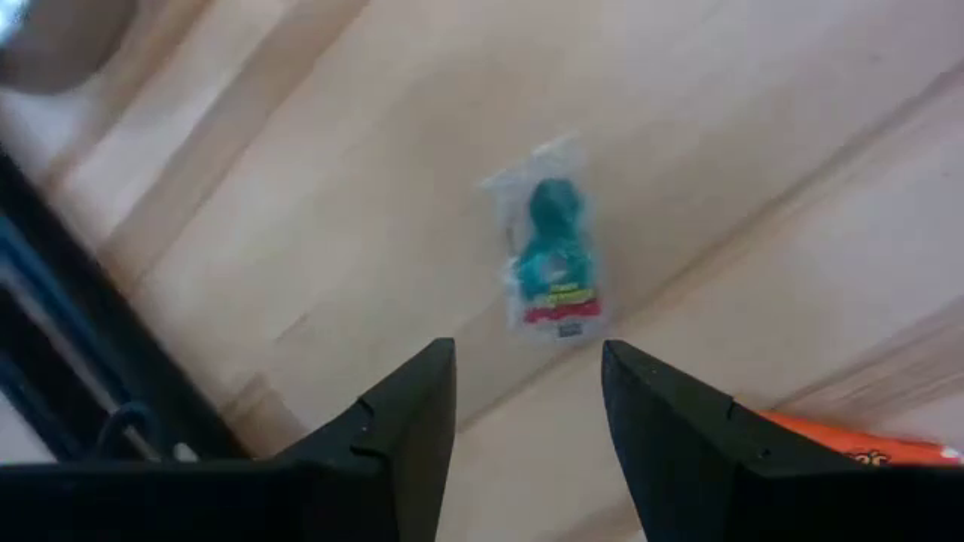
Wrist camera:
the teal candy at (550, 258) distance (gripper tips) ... 65 mm
